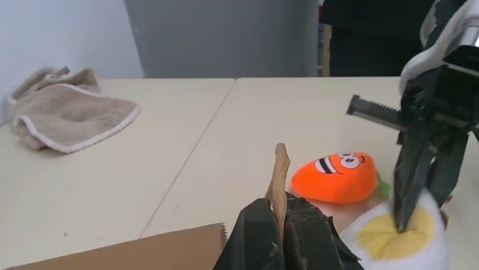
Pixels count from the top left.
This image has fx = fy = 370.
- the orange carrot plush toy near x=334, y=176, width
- 5.8 cm
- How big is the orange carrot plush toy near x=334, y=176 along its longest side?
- 9.4 cm
